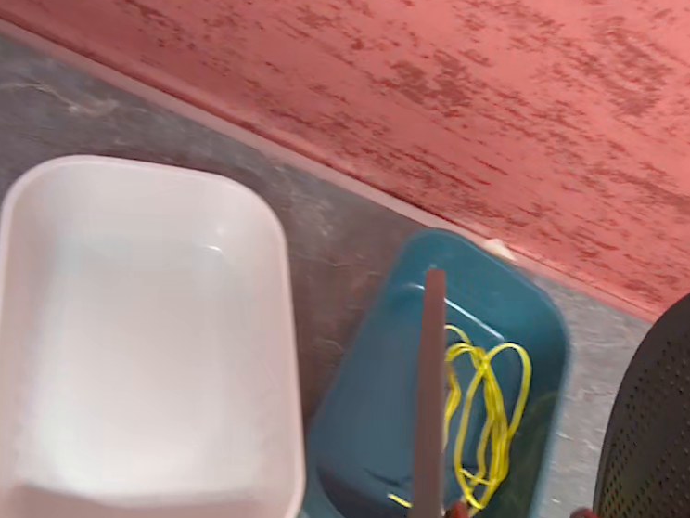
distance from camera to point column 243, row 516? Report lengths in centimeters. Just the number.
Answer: 38.3
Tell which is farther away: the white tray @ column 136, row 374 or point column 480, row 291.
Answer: point column 480, row 291
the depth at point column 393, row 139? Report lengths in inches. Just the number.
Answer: 22.2
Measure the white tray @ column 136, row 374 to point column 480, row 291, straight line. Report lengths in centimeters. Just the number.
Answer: 27.3
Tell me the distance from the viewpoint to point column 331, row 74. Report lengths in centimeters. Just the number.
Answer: 53.3
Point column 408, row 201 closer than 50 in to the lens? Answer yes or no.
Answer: yes
